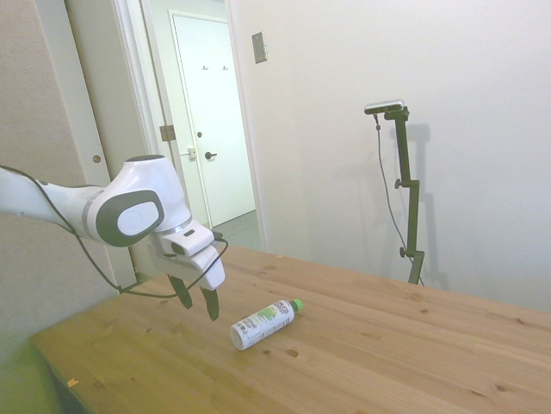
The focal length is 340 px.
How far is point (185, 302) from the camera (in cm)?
74.6
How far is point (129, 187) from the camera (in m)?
0.551
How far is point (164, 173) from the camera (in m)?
0.590
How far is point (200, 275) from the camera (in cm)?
63.2
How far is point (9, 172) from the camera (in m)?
0.497
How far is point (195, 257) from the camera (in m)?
0.602
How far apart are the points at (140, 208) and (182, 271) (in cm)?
17.9
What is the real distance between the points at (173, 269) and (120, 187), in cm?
21.9
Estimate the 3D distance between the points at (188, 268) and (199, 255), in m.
0.060
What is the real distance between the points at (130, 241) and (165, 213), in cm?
7.6
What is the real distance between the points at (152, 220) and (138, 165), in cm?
9.6
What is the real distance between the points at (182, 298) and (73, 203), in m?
0.301
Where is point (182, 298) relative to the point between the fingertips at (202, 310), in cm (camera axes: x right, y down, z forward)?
-4.6, -2.3, 1.0
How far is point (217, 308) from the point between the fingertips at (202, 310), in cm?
5.4
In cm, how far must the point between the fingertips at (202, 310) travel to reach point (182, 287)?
6.6
